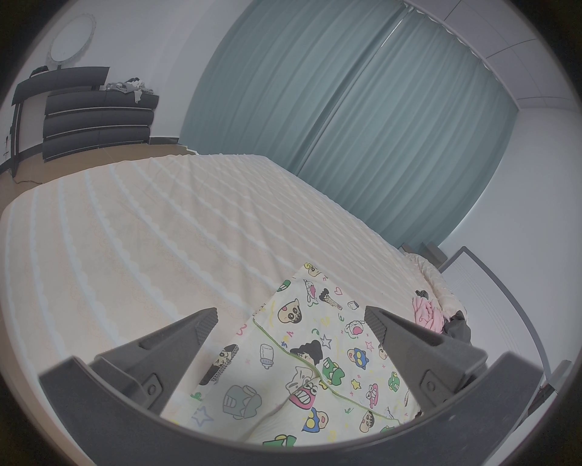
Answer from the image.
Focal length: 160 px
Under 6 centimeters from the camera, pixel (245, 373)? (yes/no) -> no
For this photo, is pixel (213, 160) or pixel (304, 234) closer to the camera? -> Going with pixel (304, 234).
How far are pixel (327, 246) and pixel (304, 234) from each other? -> Approximately 9.4 centimeters.
